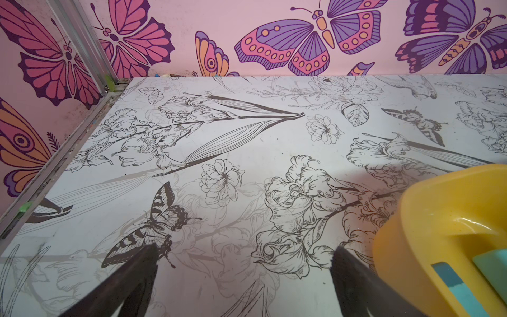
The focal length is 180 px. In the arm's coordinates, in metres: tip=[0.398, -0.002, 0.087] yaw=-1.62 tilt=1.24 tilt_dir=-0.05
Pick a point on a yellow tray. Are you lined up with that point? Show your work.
Yellow tray: pixel (447, 225)
Going straight down, the gripper lands at: (248, 288)
Error right in the image ≈ 0.205 m
Error up in the image ≈ 0.049 m
Image right, in the arm's axes = (cos(yaw), sin(yaw)) = (cos(-1.62), sin(-1.62)) = (-0.049, -0.999)
Image up, in the arm's axes = (-sin(yaw), cos(yaw)) = (0.999, -0.049)
Move = error right × image right + error up × image up = 0.205 × (-0.049, -0.999) + 0.049 × (0.999, -0.049) = (0.039, -0.207) m
New position = tip + move = (0.398, -0.002) + (0.039, -0.207) = (0.437, -0.209) m
Length of the move = √(0.039² + (-0.207)²) = 0.211 m
Lined up (within 0.02 m)? 0.211 ≥ 0.02, so no
